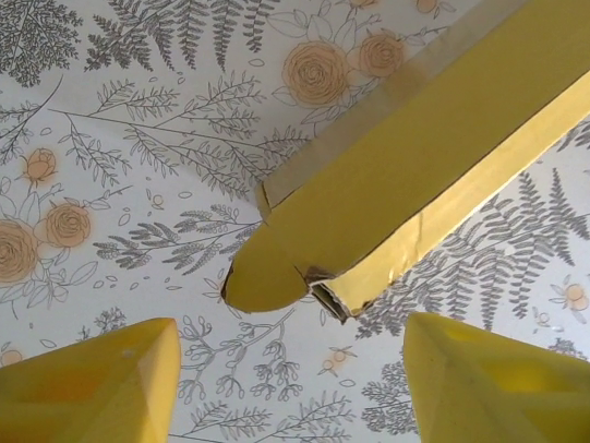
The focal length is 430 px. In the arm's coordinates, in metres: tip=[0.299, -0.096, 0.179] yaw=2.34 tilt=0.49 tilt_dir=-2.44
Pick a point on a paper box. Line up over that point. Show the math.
Paper box: at (364, 200)
Spot straight below the gripper: (289, 309)
Error right in the image ≈ 0.021 m
Error up in the image ≈ 0.030 m
Image right, in the arm's axes = (cos(yaw), sin(yaw)) = (cos(2.34), sin(2.34)) = (-0.696, 0.718)
Image up, in the arm's axes = (-sin(yaw), cos(yaw)) = (-0.718, -0.696)
Move = error right * image right + error up * image up = 0.021 * (-0.696, 0.718) + 0.030 * (-0.718, -0.696) = (-0.036, -0.006) m
Target = tip + move = (0.299, -0.096) + (-0.036, -0.006) = (0.263, -0.102) m
Length of the move = sqrt((-0.036)^2 + (-0.006)^2) = 0.036 m
Lined up before moving (within 0.02 m)? 0.036 >= 0.02, so no
